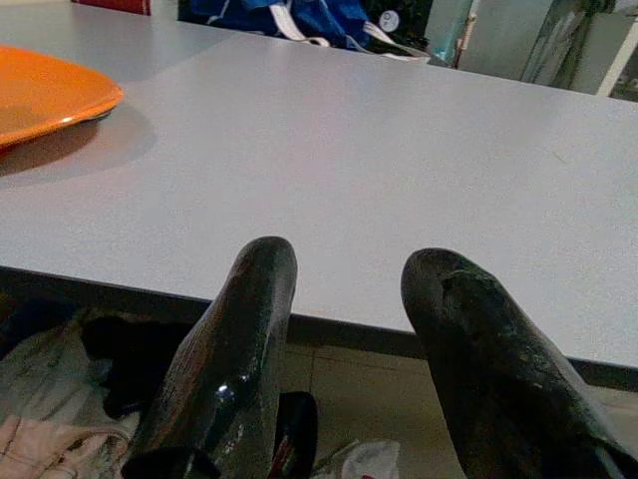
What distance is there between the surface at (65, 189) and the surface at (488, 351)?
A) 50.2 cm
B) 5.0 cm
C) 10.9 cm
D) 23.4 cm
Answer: D
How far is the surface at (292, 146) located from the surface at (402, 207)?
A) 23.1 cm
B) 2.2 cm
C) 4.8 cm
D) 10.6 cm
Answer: D
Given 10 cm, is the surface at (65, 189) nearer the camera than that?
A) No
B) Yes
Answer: A
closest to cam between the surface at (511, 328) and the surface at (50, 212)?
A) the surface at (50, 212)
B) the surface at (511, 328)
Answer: B
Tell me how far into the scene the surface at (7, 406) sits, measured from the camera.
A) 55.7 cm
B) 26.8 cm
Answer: A
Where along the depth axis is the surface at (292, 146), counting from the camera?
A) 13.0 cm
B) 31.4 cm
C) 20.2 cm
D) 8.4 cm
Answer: B
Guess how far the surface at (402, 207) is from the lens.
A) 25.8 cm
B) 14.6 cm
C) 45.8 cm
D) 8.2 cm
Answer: A
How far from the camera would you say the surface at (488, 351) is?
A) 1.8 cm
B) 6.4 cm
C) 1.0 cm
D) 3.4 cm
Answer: B
